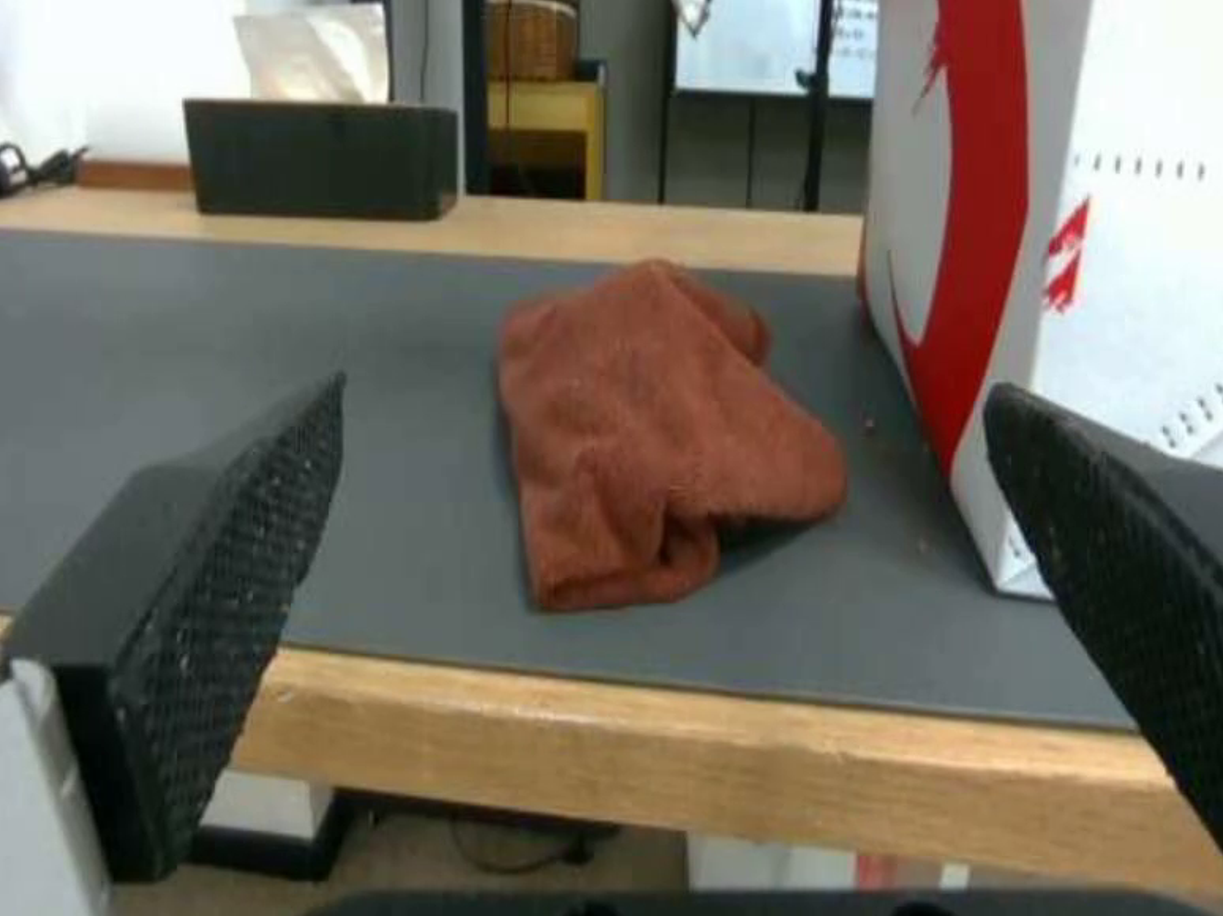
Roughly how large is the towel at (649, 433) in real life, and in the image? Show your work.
Real size ≈ 8.9 cm
Edges: (518, 479), (779, 389)
Apparent size = √((779 − 518)² + (479 − 389)²) = 276 px
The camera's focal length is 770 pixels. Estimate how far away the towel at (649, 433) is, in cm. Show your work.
Distance from the camera = focal length × real size / apparent size = 770 × 8.9 / 276 = 24.8 cm
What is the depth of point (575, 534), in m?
0.220
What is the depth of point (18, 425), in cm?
32.3
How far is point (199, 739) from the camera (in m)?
0.081
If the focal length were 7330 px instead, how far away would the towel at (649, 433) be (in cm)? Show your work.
Distance from the camera = focal length × real size / apparent size = 7330 × 8.9 / 276 = 236.4 cm
